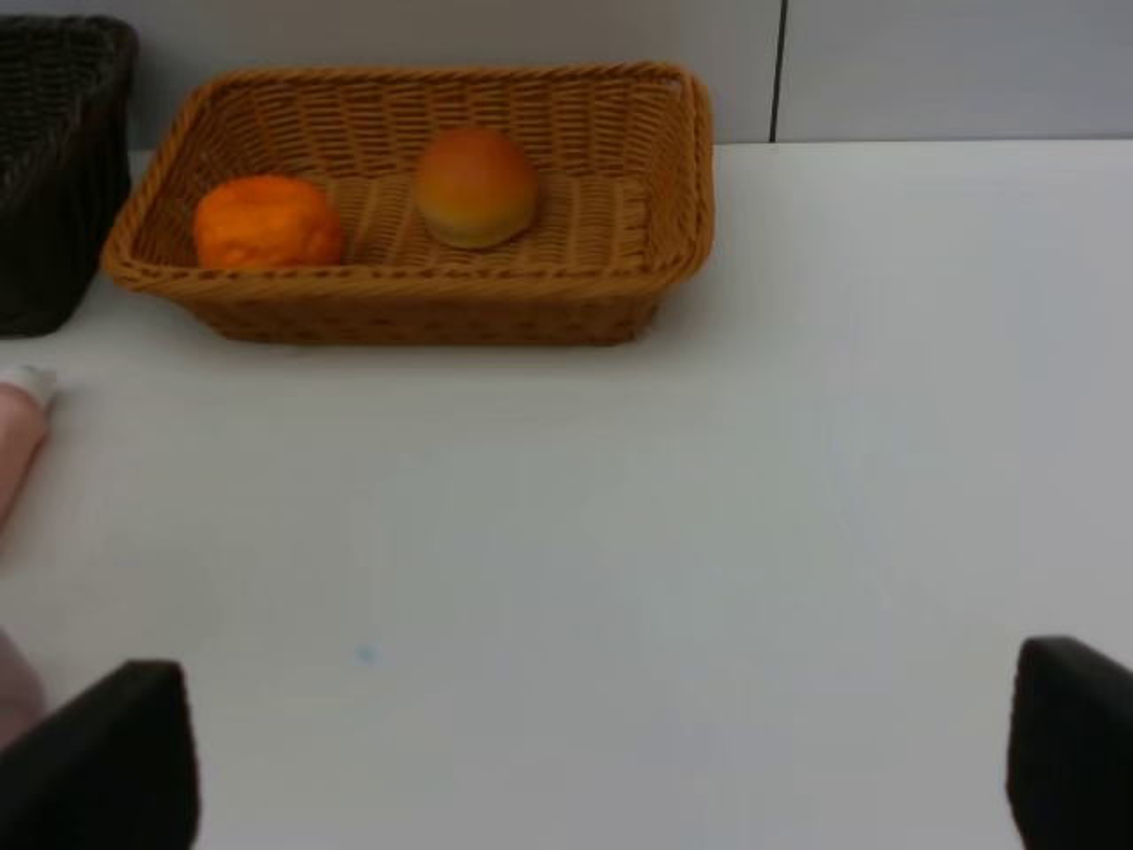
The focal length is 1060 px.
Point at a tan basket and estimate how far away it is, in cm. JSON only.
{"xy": [615, 137], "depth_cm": 61.9}
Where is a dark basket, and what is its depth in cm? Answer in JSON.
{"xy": [64, 66], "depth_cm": 61.5}
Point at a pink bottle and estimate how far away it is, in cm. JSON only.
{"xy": [25, 385], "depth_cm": 50.8}
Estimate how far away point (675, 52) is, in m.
0.615
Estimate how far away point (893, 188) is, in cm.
61.6
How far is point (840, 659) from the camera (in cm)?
41.3
